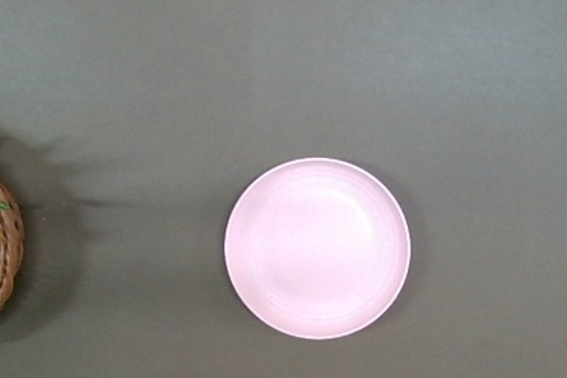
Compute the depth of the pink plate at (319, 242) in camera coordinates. 63.8 centimetres
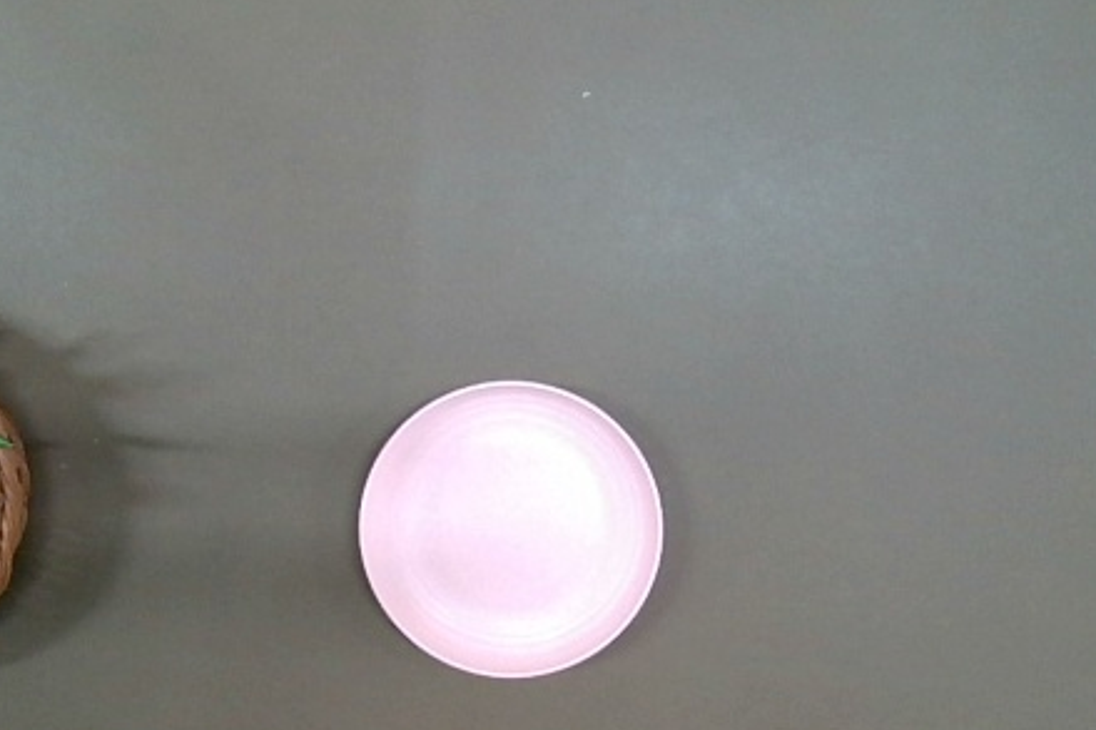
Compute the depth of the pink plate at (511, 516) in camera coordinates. 64.1 centimetres
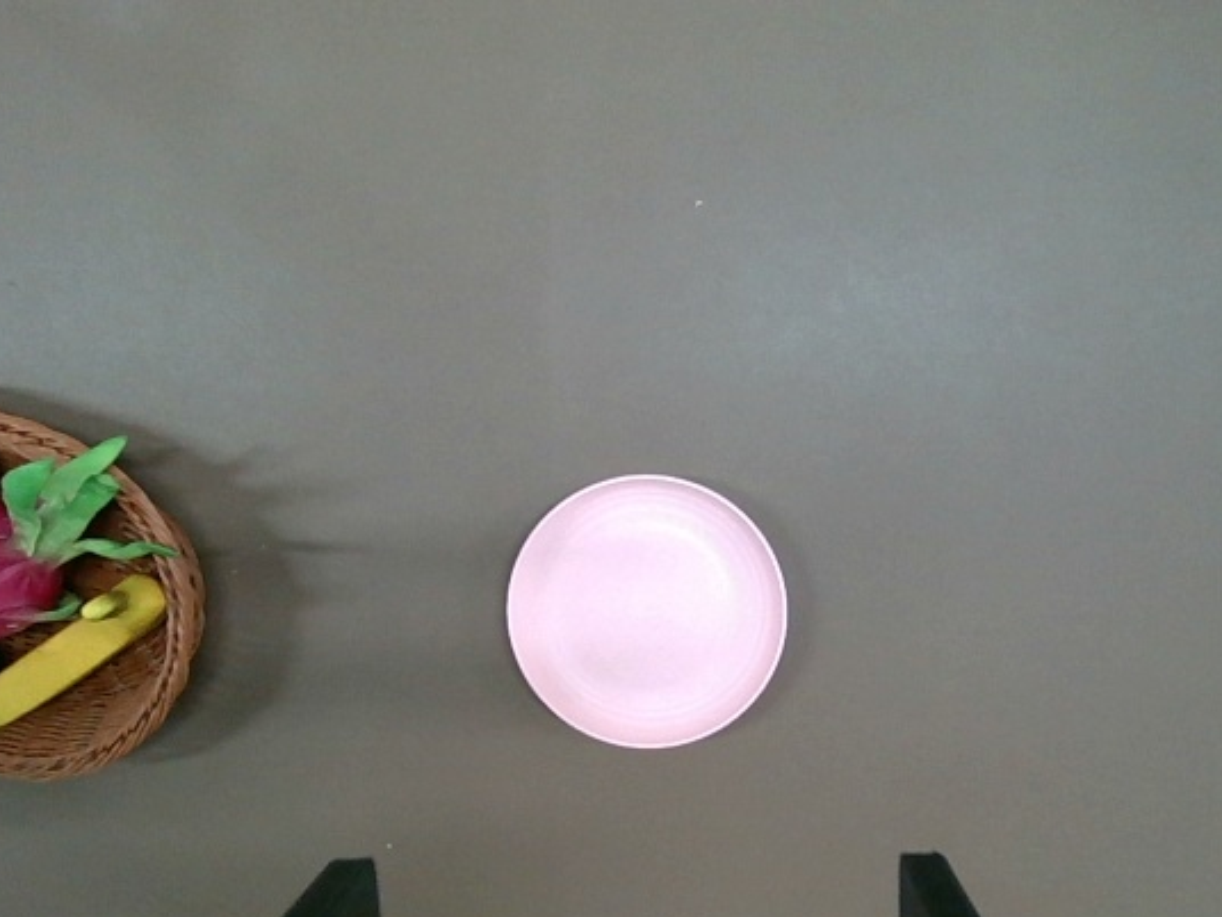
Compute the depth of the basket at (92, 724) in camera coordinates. 62.4 centimetres
